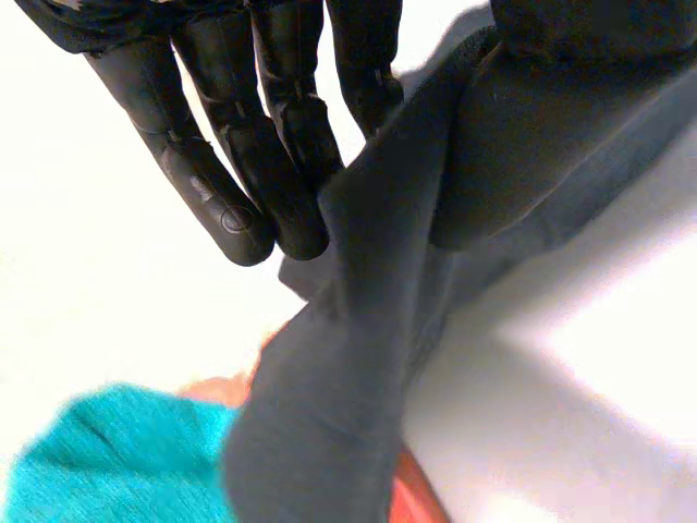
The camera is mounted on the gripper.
As for point (166, 408) and point (404, 503), the farther away is point (166, 408).
The scene depth at point (412, 470) is 24.5 cm.
The distance between the lens and point (419, 501) is 22.9 cm.
The range from the camera to point (163, 411) is 27.1 cm.
Relative to the camera, point (412, 465) sits at a depth of 24.7 cm.
From the viewpoint of this photo, point (175, 441) is 25.9 cm away.
Measured point to point, point (163, 411) and point (175, 441) are 2.3 cm apart.
